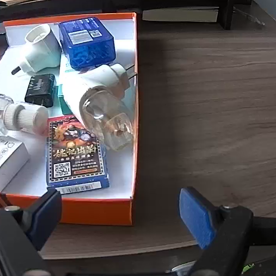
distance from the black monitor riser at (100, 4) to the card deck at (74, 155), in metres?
approximately 0.297 metres
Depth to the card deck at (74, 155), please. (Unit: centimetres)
approximately 27.4 centimetres
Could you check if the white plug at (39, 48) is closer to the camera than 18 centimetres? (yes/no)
no
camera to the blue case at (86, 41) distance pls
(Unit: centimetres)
approximately 33.4 centimetres
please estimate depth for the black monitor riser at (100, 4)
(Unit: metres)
approximately 0.447 metres
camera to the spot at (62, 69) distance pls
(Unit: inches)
approximately 14.0 inches
